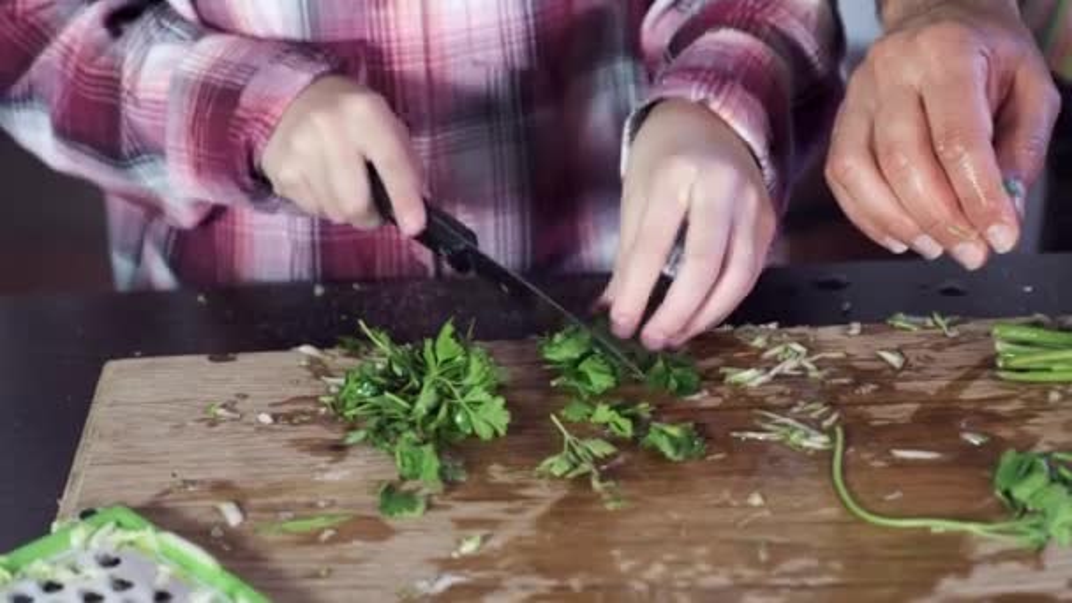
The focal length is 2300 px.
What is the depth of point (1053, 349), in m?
1.204
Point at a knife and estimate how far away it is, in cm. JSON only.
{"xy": [482, 265], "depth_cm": 122.4}
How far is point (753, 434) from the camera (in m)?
1.164
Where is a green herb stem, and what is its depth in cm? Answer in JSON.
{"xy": [910, 521], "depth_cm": 109.0}
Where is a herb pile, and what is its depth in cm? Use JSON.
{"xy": [420, 409], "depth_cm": 116.4}
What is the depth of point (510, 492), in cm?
112.6
